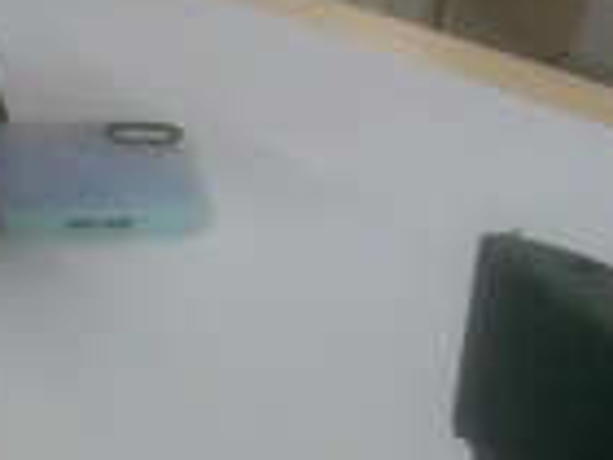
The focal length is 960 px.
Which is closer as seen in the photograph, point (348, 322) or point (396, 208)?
point (348, 322)

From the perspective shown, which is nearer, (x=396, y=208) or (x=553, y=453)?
(x=553, y=453)

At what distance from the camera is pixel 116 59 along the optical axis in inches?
18.90

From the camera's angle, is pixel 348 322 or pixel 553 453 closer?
pixel 553 453

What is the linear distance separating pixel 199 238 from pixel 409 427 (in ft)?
0.36

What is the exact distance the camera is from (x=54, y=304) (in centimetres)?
30.6

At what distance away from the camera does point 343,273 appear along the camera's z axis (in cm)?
34.4

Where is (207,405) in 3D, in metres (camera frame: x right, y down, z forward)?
(-0.029, 0.051, 0.277)

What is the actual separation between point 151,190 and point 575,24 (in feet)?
6.09

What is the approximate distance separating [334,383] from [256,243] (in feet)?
0.25

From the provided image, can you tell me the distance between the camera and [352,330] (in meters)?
0.32

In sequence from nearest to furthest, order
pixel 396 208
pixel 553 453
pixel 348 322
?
1. pixel 553 453
2. pixel 348 322
3. pixel 396 208

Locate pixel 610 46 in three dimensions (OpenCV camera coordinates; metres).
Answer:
(0.580, -0.366, 2.100)

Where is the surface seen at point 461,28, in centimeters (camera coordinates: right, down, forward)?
(27.6, -37.9, 191.5)

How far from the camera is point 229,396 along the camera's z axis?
281 mm

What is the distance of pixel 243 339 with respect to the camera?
304 millimetres

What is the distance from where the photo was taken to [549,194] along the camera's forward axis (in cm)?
41.1

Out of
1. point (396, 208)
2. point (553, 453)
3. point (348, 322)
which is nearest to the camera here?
point (553, 453)

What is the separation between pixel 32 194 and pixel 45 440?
5.15 inches

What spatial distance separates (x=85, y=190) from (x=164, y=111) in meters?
0.09

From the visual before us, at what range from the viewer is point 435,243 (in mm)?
368

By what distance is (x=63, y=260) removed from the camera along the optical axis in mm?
327

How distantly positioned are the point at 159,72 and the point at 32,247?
6.66 inches
